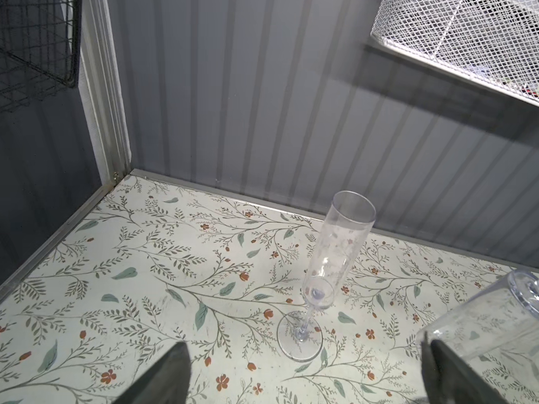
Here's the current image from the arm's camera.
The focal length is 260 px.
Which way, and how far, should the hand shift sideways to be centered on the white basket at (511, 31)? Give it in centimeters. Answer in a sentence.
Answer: My estimate is 26.2 cm to the right.
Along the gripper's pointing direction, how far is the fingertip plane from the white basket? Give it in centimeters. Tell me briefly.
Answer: 32.0 cm or so.
